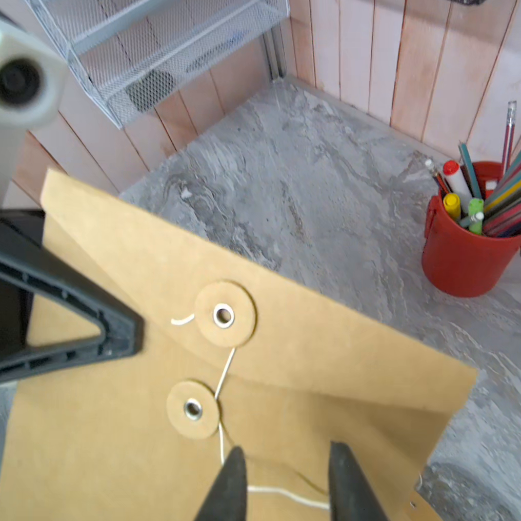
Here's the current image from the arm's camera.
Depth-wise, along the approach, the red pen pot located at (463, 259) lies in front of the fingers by 266 millimeters.
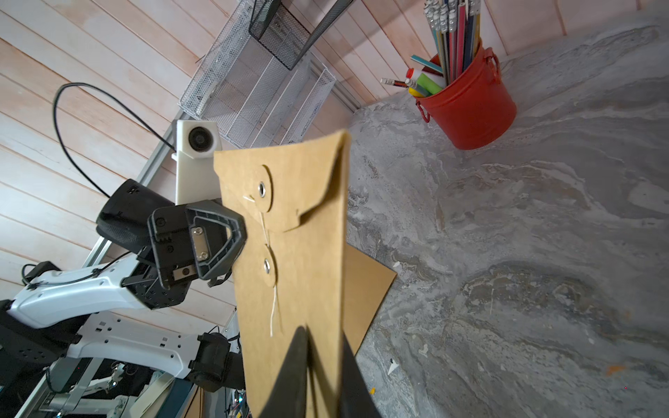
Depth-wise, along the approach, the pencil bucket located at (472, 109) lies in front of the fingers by 278 millimeters.
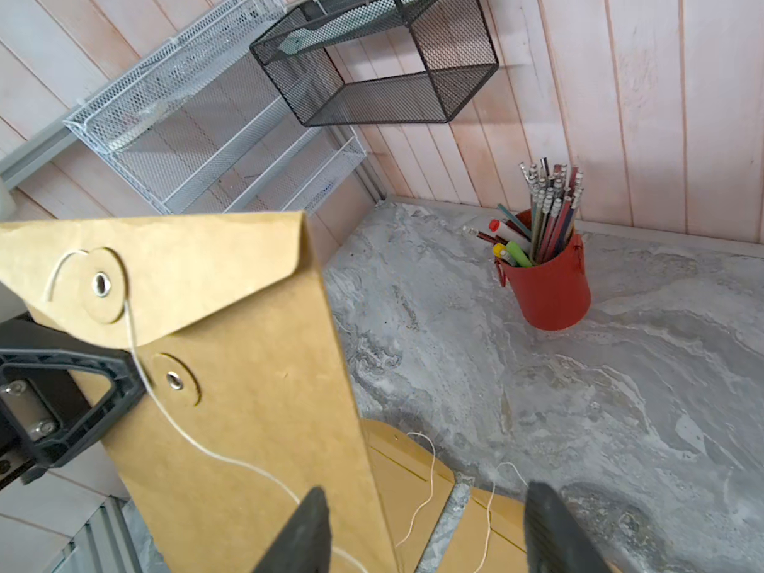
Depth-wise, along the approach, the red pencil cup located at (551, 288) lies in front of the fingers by 371 millimeters.
